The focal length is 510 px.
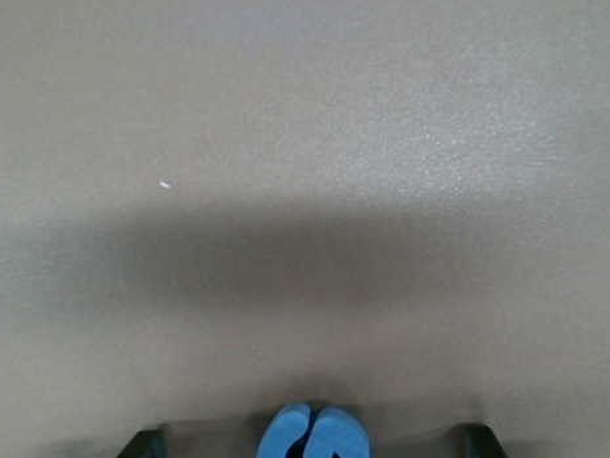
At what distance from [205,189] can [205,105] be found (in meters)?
0.022

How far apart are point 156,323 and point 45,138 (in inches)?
2.32

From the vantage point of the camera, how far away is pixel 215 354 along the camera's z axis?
0.143m

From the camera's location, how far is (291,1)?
13.7cm

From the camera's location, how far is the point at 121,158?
0.143 meters

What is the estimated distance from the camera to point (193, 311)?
143 mm

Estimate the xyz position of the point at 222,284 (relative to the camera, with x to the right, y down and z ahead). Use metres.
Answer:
(-0.022, 0.015, 0.142)

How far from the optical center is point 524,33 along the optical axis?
0.428 feet

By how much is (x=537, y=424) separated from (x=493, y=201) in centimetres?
6.3

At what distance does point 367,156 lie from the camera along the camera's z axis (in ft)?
0.447

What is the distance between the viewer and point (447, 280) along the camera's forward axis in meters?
0.135

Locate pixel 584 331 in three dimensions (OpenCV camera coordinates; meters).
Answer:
(0.076, 0.028, 0.131)

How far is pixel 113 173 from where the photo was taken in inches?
5.65

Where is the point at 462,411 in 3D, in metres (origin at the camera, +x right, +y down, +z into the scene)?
(0.044, 0.051, 0.136)

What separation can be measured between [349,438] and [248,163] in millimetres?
78

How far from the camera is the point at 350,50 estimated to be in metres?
0.136

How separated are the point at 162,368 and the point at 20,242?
0.172ft

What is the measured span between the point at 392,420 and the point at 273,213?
0.066 metres

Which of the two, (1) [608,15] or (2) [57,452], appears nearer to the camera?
(1) [608,15]

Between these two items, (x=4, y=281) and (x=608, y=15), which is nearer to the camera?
(x=608, y=15)
